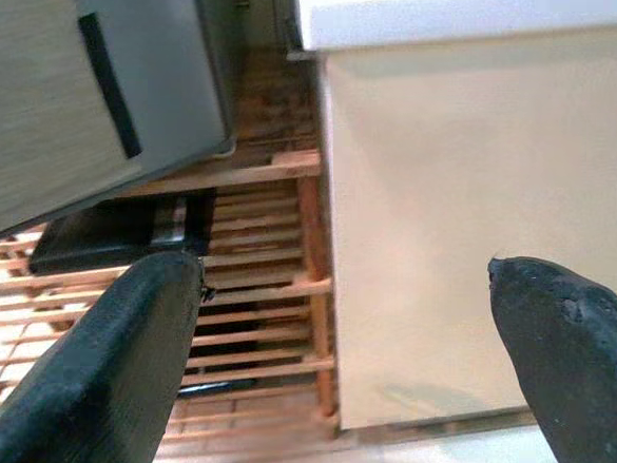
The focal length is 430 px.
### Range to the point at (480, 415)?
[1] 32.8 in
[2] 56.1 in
1

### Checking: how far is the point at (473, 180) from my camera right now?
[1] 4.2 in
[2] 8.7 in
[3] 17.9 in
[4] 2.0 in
3

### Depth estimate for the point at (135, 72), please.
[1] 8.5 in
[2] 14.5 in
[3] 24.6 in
2

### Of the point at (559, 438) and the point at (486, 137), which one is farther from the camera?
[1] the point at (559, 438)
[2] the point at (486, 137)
2

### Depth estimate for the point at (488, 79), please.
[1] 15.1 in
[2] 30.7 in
1

